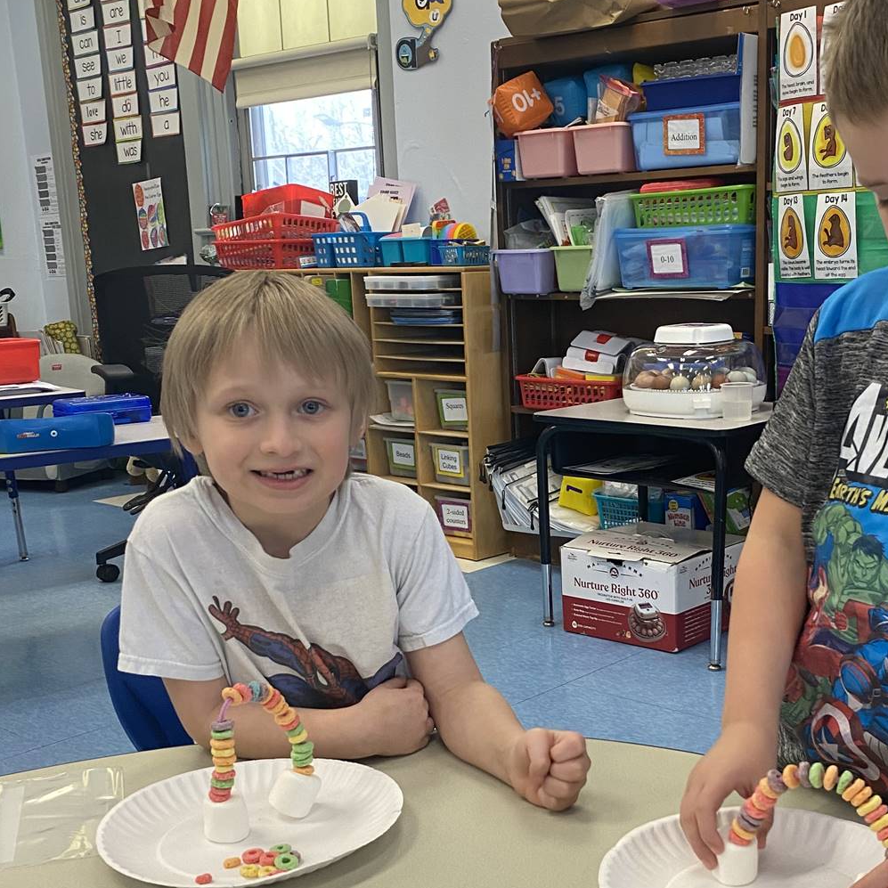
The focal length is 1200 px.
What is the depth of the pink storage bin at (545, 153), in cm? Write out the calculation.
Edge pixels: (516, 153), (575, 153)
Real size ≈ 18.6 cm
Size in the image = 575 - 516 = 59 px
Distance from the camera = focal length * real size / size in the image = 1200 * 18.6 / 59 = 378.3 cm
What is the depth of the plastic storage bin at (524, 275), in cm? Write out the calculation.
Edge pixels: (496, 271), (555, 271)
Real size ≈ 19.2 cm
Size in the image = 555 - 496 = 59 px
Distance from the camera = focal length * real size / size in the image = 1200 * 19.2 / 59 = 390.5 cm
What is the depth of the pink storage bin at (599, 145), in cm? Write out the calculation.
Edge pixels: (573, 148), (633, 148)
Real size ≈ 18.3 cm
Size in the image = 633 - 573 = 60 px
Distance from the camera = focal length * real size / size in the image = 1200 * 18.3 / 60 = 366.0 cm
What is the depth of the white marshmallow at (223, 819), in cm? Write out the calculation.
Edge pixels: (232, 794), (232, 845)
Real size ≈ 3.8 cm
Size in the image = 845 - 794 = 51 px
Distance from the camera = focal length * real size / size in the image = 1200 * 3.8 / 51 = 89.4 cm
